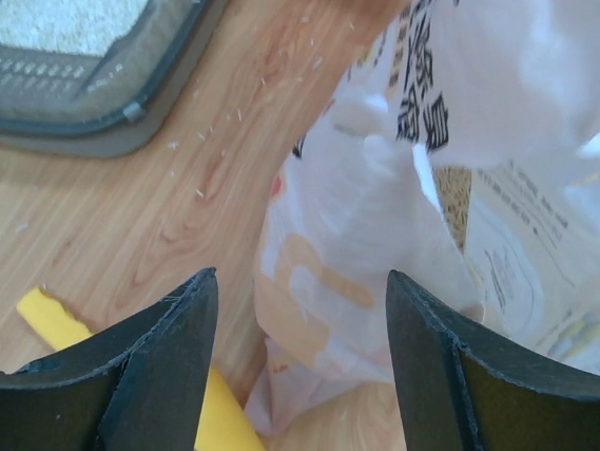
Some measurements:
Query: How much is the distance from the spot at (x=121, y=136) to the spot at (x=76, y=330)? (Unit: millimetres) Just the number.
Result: 145
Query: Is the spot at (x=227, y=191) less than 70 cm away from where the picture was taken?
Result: yes
